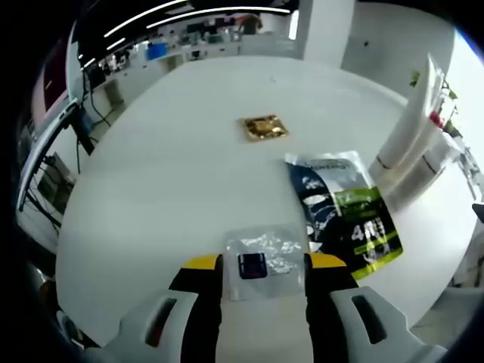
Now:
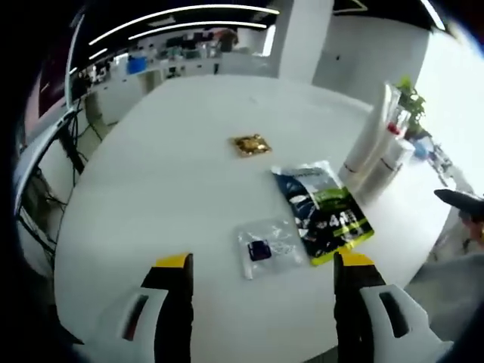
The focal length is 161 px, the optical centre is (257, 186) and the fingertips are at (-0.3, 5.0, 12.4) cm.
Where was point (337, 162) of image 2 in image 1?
[367, 155]
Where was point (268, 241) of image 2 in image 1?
[265, 255]
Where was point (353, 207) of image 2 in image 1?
[383, 215]
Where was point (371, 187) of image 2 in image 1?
[408, 192]
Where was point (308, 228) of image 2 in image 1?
[323, 242]
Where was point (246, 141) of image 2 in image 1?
[259, 123]
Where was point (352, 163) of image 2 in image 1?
[387, 158]
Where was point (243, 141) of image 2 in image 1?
[254, 123]
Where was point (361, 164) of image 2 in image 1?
[397, 160]
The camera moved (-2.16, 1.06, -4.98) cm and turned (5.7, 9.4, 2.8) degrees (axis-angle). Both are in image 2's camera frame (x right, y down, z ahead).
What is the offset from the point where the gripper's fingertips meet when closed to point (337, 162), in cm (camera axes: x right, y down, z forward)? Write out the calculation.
In image 1: (367, 155)
Lens distortion: too large to triangulate
Estimated depth ~ 29.6 cm
Right of the camera ~ 16.3 cm
Down from the camera ~ -4.7 cm
From the fingertips = (right, down, depth) - fingertips = (16.3, -4.7, 29.6) - (-0.3, 5.0, 12.4) = (16.6, -9.7, 17.2) cm
If I closed now, would that point be between the fingertips? no
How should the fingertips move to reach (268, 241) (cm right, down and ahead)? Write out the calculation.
In image 1: (265, 255)
Lens distortion: small
Corrected for the turn = (265, 255) rotated by (-5.7, -9.4, -2.8) degrees = (242, 275)
Parallax in y = 275 - 241 = 34 px
Pixels from centre = 275 - 186 = 89 px
Depth = (focal length * move down - pixels from centre * move ahead) / parallax = (161 * 1.06 - 89 * (-4.98)) / 34 = (170.66 - (-443.22)) / 34 = 613.88 / 34 = 18.1 cm
Right of the camera ~ 1.3 cm
Down from the camera ~ 6.5 cm
From the fingertips = (right, down, depth) - fingertips = (1.3, 6.5, 18.1) - (-0.3, 5.0, 12.4) = (1.6, 1.5, 5.7) cm
If I closed now, would that point be between the fingertips? no
